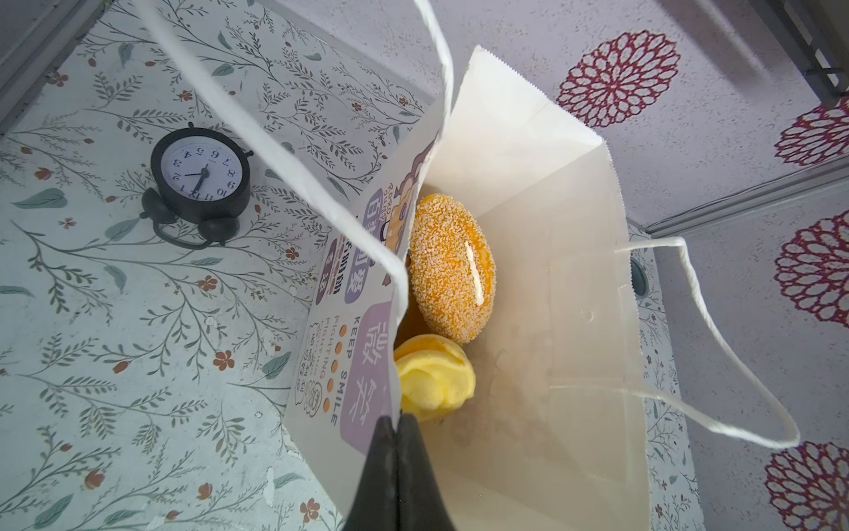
Tell me whether the jaws would still fall short of the paper bag at <537, 454> once pushed 2 centimetres along their axis. Reply YES or NO.
YES

Estimate depth: the black twin-bell alarm clock. Measure in cm.
Approximately 30.9 centimetres

Looking at the image, how far left or right of the fingertips is the paper bag at <537, 454>? Measure in cm.
Right 8.1 centimetres

Can you confirm the black twin-bell alarm clock lies to the right of the end effector? Reply YES or NO.
NO

